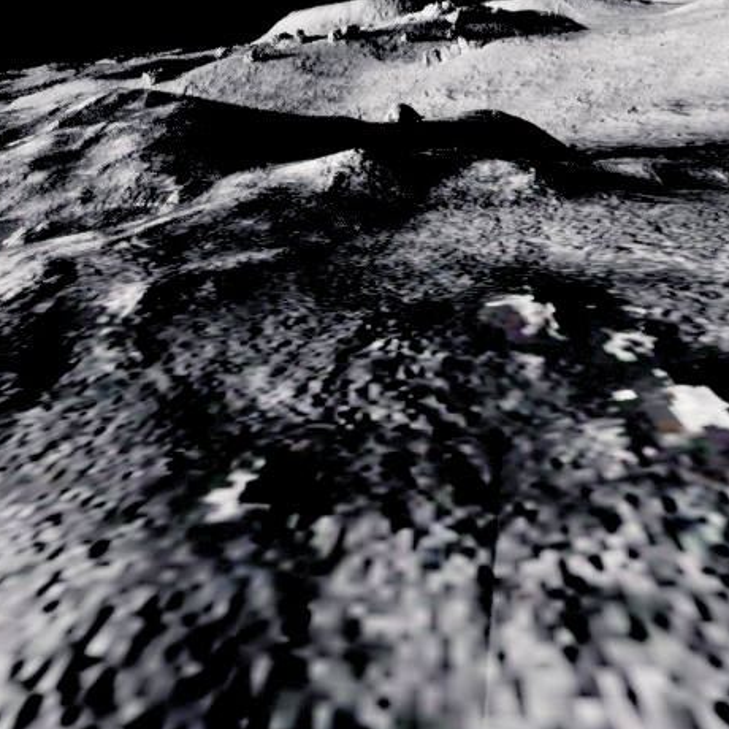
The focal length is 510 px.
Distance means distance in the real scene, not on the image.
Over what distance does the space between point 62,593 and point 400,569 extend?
1.54 feet

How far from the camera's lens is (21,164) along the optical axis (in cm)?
452

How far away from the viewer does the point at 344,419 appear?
1.12 meters

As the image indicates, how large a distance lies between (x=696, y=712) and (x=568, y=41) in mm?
80321

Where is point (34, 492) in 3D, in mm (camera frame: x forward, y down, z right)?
(988, 233, -611)

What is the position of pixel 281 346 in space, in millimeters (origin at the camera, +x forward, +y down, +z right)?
(1439, -56, -230)

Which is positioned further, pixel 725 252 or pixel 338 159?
pixel 338 159

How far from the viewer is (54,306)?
1.75 metres

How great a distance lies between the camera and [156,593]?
0.73m

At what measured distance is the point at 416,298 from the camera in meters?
1.65

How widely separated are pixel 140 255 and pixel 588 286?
1791mm

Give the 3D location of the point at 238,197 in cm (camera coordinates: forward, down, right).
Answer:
(312, -104, -77)

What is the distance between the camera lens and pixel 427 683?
23.2 inches

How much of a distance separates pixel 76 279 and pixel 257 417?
4.10ft

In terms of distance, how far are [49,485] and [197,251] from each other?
4.74 ft

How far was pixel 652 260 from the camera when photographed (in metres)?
1.75

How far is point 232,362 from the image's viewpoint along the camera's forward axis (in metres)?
1.36

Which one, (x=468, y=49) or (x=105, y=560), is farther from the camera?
(x=468, y=49)

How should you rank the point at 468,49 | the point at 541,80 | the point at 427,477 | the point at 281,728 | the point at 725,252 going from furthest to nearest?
the point at 468,49 > the point at 541,80 > the point at 725,252 > the point at 427,477 > the point at 281,728

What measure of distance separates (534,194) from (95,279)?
234cm

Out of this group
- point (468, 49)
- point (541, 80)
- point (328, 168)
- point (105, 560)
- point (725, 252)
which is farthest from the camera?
point (468, 49)

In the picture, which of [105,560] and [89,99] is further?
[89,99]

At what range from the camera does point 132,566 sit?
2.55 ft
